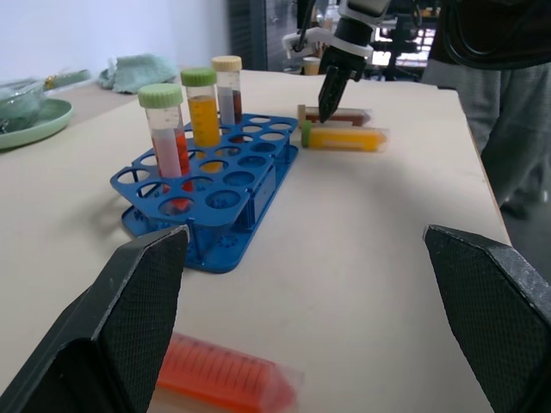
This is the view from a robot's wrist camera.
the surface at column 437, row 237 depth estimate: 9.6 cm
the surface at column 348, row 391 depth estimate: 18.1 cm
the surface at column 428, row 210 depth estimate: 33.5 cm
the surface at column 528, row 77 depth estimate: 82.2 cm
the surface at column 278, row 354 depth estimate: 19.9 cm
